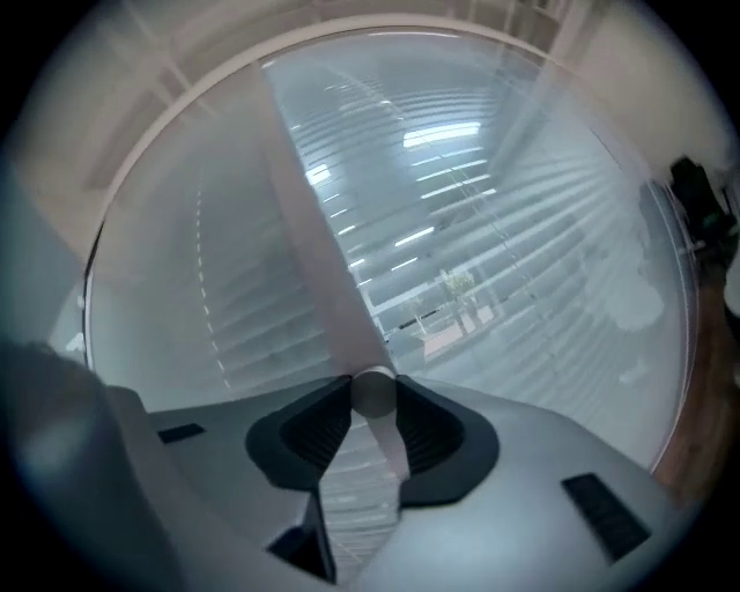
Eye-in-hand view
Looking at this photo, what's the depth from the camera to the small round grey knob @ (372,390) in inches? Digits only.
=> 4.0
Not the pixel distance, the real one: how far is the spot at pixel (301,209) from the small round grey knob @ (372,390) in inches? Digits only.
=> 5.7
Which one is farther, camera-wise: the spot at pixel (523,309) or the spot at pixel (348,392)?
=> spot at pixel (523,309)
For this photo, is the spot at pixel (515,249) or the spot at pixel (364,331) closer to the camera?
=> spot at pixel (364,331)
